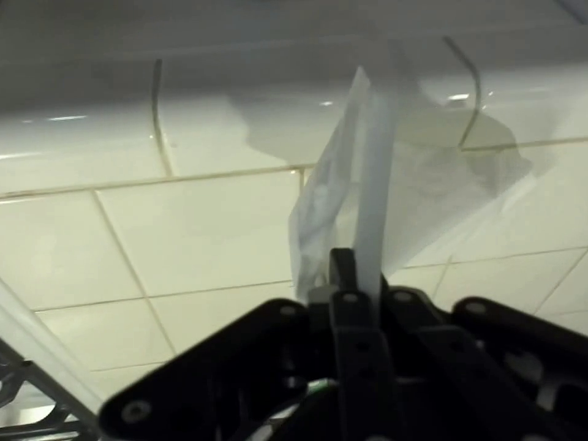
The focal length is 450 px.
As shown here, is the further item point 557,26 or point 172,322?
point 172,322

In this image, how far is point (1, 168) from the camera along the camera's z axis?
0.212 meters

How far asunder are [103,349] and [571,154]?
1.206 feet

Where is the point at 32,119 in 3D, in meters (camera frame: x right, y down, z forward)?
(-0.122, -0.047, 0.205)

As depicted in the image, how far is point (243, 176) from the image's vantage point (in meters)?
0.242

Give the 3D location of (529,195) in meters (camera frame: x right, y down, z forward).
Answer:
(0.150, -0.016, 0.294)

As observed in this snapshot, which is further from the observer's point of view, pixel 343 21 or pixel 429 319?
pixel 343 21

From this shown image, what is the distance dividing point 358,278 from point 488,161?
15.7 cm

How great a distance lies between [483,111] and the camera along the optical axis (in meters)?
0.235

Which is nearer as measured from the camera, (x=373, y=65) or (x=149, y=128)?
(x=149, y=128)

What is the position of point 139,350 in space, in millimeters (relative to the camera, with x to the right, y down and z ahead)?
(-133, 112, 380)

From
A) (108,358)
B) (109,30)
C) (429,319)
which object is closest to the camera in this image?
(429,319)

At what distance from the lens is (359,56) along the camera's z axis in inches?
9.46

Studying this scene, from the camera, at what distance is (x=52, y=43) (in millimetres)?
249

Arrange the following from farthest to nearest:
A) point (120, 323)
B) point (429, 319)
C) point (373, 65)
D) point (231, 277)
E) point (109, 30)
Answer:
point (120, 323) > point (231, 277) > point (109, 30) > point (373, 65) > point (429, 319)

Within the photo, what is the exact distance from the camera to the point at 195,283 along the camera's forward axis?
31.4 cm

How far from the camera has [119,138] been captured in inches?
8.31

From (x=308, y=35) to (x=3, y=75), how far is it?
163mm

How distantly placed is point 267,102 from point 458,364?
156 mm

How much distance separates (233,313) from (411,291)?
243mm

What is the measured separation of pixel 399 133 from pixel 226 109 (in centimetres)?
9.0

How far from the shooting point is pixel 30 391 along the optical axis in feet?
1.464

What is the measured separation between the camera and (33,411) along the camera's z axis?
1.622 ft
